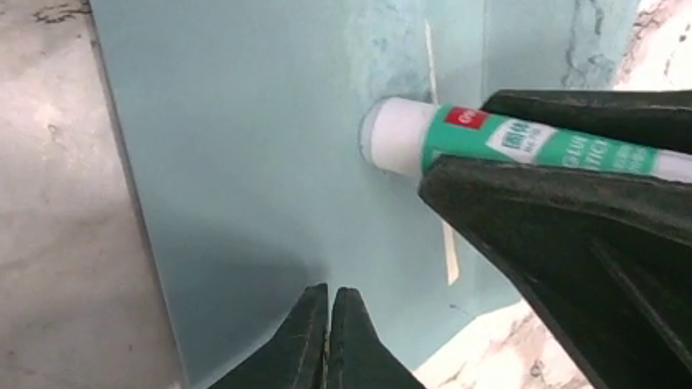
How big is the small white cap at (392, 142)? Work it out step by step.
Real span: about 1.7 cm
Edge pixels: (386, 168), (403, 100)
Span in the image = sqrt((403 - 386)^2 + (168 - 100)^2) = 70 px
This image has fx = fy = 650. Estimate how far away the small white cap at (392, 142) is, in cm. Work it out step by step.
Distance = focal length * real span / span in the image = 650 * 1.7 / 70 = 15.8 cm
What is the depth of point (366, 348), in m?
0.104
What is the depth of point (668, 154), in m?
0.126
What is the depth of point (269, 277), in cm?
14.9
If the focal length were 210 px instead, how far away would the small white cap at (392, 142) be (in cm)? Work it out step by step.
Distance = focal length * real span / span in the image = 210 * 1.7 / 70 = 5.1 cm
